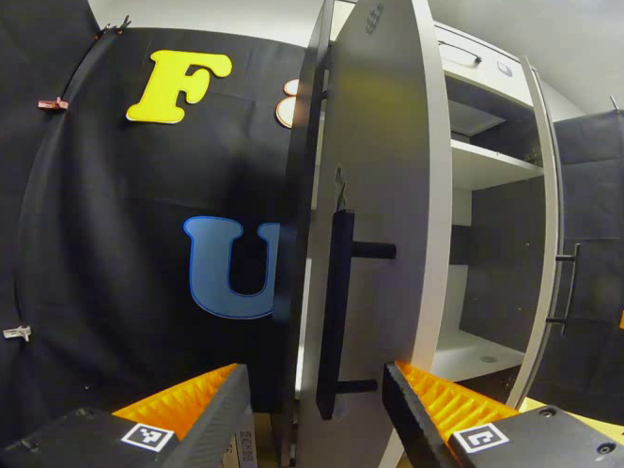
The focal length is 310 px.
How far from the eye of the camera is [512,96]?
46.5 cm

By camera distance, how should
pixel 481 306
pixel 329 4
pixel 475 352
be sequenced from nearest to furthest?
pixel 329 4, pixel 475 352, pixel 481 306

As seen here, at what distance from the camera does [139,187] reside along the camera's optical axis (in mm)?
671

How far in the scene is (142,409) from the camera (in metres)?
0.084

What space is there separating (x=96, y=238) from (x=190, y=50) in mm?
692

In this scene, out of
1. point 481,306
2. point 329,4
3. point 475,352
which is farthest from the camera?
point 481,306

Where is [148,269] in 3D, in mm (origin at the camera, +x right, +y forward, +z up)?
(-416, 683, -104)

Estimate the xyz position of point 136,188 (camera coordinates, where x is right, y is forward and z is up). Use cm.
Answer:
(-44.7, 66.6, 12.8)

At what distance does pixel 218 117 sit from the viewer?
77.1 centimetres

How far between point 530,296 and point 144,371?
0.978m

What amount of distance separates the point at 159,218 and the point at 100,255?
19.3cm

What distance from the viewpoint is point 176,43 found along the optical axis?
0.699 metres

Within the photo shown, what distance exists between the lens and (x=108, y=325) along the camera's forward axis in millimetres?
615

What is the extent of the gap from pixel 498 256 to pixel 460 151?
13.55 inches

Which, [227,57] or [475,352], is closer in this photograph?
[475,352]

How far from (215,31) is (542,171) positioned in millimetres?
1078

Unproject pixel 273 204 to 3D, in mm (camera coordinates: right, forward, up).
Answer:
(-108, 841, 95)

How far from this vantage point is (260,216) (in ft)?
2.704

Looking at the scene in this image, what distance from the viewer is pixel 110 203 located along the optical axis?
2.063 feet

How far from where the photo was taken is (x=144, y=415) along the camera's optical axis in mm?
80

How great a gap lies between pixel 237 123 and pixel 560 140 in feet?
4.661

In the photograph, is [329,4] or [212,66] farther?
[212,66]
